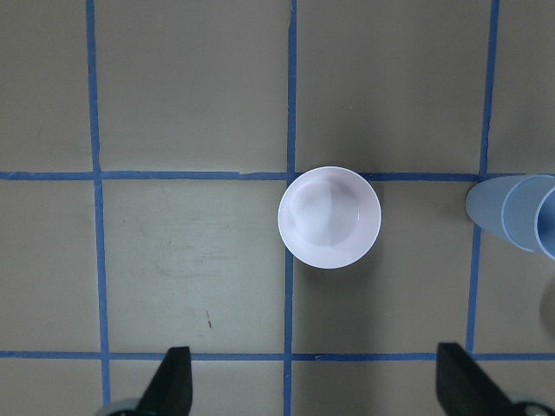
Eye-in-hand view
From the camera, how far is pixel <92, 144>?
500 millimeters
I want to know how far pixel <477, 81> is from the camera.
487 millimeters
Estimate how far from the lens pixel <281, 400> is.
553 millimeters
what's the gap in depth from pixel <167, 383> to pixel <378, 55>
362 millimeters
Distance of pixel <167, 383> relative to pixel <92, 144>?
450 millimeters
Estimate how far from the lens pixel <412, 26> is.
476 millimeters
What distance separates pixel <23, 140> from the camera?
498 millimeters
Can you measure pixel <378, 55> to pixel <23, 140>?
445 millimeters
